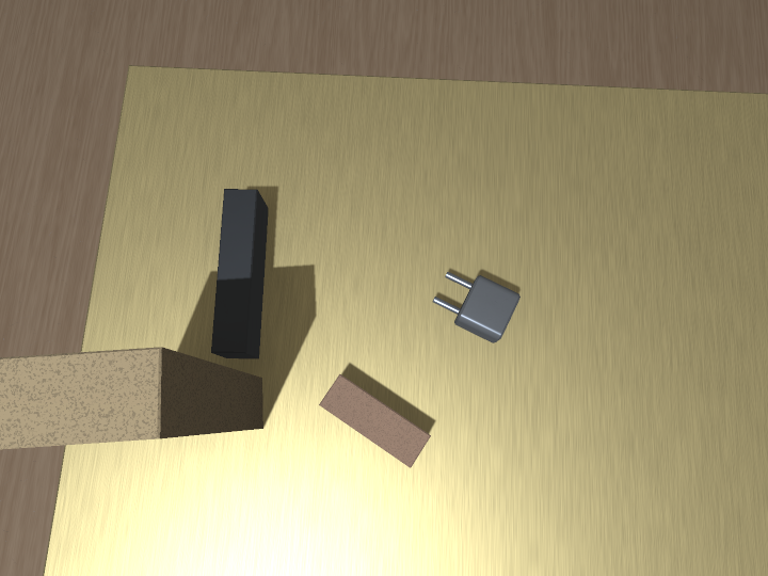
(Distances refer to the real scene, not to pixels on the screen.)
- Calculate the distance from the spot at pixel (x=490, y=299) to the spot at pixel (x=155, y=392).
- approx. 222 millimetres
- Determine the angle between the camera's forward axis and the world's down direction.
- approx. 13°
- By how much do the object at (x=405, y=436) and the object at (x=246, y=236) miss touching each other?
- approx. 53 millimetres
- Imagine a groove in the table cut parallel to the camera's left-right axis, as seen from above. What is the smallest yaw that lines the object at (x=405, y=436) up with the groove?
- approx. 34°
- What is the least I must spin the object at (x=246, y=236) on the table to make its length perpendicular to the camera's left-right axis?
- approx. 3°
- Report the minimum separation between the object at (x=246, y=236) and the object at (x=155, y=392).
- approx. 13 millimetres
